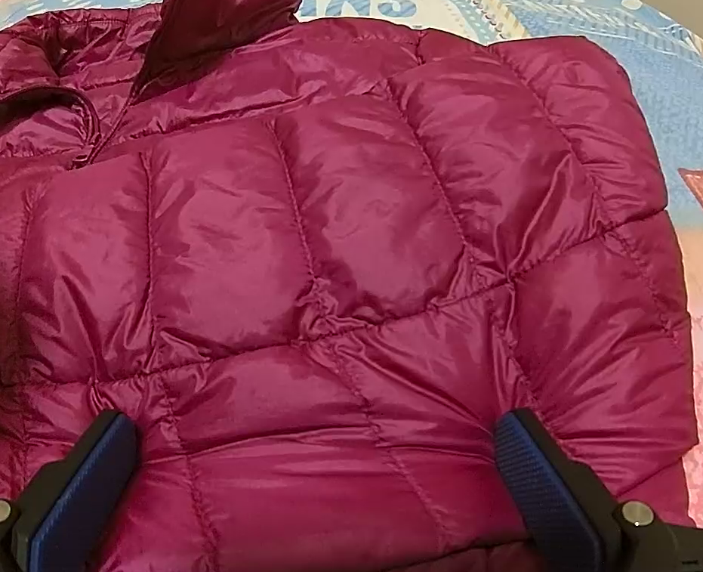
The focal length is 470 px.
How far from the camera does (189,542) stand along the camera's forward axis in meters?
0.087

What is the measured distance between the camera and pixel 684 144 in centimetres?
21.8

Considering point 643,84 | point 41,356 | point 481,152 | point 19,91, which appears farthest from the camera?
point 643,84

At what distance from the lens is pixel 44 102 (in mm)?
199

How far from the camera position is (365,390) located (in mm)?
111

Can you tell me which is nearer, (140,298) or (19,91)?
(140,298)

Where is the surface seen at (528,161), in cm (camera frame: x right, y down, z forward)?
(5.7, -3.9, 13.8)

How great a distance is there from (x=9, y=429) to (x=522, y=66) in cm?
21.8

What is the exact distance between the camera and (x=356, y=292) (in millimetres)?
122

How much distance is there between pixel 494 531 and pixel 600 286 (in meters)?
0.070

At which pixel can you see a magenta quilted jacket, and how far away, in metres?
[294, 255], 0.127 metres

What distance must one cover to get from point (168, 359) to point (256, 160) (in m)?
0.072

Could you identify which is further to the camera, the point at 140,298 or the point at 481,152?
the point at 481,152

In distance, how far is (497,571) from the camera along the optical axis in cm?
8.7

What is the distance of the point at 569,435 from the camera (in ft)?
0.352

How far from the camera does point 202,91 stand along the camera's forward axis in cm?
19.8

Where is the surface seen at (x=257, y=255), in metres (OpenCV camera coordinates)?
(-0.026, -0.008, 0.127)

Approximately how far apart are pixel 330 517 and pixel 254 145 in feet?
0.392
